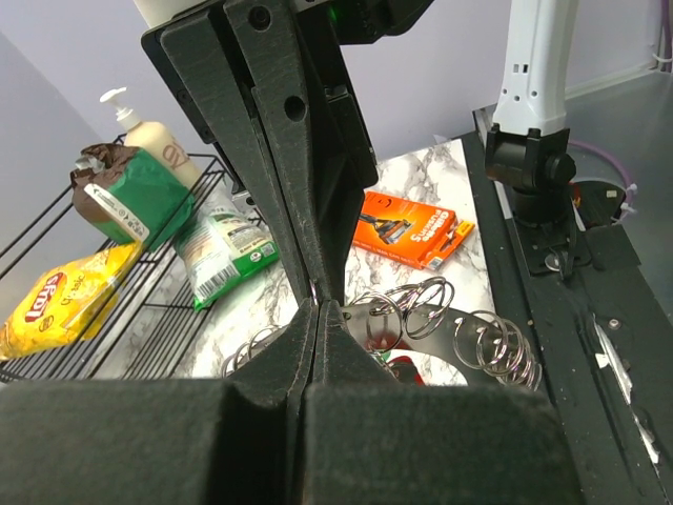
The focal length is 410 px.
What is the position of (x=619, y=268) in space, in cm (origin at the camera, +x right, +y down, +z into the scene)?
(31.7, 1.3, 46.0)

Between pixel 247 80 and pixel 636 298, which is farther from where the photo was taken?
pixel 636 298

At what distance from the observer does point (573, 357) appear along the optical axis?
42.2 cm

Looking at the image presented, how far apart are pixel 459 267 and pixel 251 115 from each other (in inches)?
17.65

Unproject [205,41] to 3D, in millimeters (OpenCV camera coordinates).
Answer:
(-49, -79, 149)

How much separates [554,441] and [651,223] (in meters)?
0.578

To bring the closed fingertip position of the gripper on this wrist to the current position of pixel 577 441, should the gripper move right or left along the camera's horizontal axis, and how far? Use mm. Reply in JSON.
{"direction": "right", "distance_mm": 225}

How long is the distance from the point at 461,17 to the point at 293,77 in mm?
633

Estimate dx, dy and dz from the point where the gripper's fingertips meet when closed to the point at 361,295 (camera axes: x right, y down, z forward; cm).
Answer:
(3.8, 3.5, 44.6)

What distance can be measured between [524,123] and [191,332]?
572mm

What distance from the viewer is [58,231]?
73.2 cm

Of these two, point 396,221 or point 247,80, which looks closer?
point 247,80

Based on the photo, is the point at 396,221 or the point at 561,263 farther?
the point at 396,221

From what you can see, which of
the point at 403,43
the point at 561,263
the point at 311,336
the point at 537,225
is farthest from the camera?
the point at 403,43

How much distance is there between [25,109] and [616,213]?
96.1 centimetres

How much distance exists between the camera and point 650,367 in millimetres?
385

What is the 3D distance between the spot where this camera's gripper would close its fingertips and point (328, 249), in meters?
0.026

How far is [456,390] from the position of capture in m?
0.034

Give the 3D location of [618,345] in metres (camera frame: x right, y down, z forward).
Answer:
(0.281, 0.089, 0.410)

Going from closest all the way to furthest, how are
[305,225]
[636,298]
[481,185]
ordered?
1. [305,225]
2. [636,298]
3. [481,185]

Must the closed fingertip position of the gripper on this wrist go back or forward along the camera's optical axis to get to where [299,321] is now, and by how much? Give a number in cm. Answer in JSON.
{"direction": "back", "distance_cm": 3.0}

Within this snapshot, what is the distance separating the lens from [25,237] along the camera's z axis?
680mm

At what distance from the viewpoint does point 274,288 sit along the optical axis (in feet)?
2.229

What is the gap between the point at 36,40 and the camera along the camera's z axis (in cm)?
73.7

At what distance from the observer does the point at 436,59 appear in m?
0.705

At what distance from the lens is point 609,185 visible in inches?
21.49

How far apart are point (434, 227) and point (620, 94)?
0.386 metres
